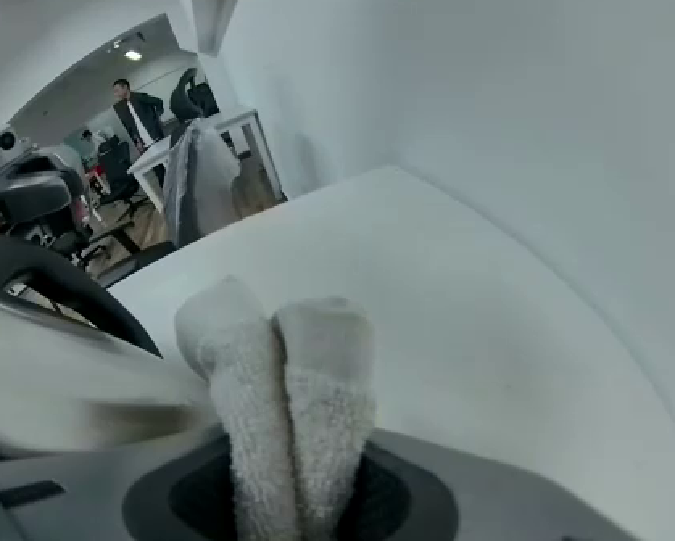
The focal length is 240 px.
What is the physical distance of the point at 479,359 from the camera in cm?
17.8

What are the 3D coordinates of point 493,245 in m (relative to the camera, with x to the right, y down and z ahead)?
(0.174, -0.030, 0.256)

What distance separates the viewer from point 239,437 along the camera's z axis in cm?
6.2

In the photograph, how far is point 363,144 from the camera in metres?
0.515

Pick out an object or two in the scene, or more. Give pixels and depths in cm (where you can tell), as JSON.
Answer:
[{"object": "kettle", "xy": [21, 361]}, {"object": "cloth", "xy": [285, 416], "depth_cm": 6.4}]

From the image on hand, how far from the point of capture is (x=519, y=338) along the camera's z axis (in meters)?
0.183

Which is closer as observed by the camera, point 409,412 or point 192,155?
point 409,412

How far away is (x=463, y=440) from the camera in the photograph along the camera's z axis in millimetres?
141

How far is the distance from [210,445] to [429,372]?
0.536 feet

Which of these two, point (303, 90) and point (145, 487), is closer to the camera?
point (145, 487)

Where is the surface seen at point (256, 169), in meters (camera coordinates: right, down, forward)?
(-0.871, -1.152, 2.555)

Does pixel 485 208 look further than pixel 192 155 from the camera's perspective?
No

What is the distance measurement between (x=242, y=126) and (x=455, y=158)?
1869 mm

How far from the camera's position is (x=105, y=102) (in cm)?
266.5

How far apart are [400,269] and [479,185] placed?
6.28 inches

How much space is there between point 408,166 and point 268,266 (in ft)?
0.971

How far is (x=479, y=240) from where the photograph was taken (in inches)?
10.41

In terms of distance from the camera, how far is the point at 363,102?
17.05 inches
